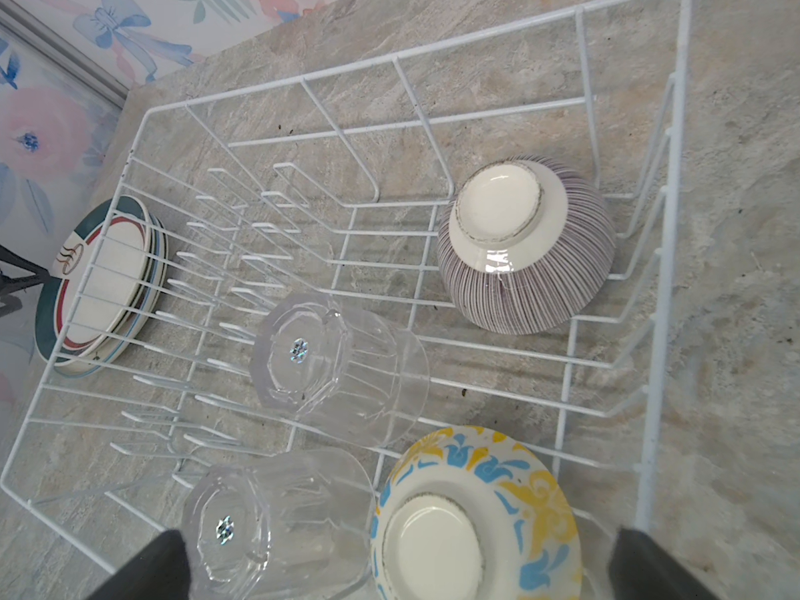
The dish rack at (290, 211) is how far from the camera?
Answer:
18.5 inches
Check the distance from my fingertips to the yellow-blue patterned bowl at (477, 547).
Answer:
5.1 inches
The dish rack at (290, 211): left or right of the hand?
Answer:
Left
from the fingertips, is the cup at (276, 536) under 3 inches away
(yes/no)
Answer:
No
